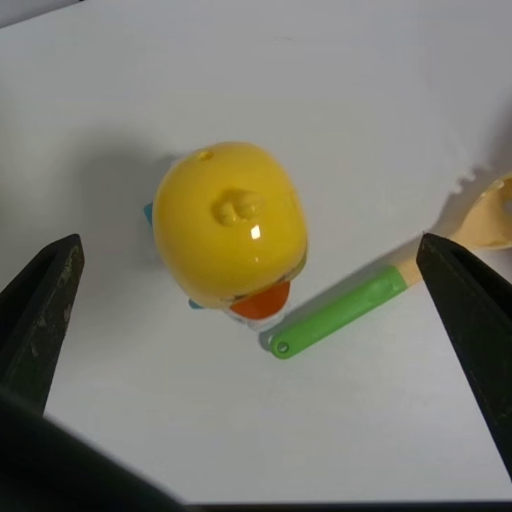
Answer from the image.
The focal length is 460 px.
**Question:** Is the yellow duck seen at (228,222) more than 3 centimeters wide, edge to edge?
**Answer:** yes

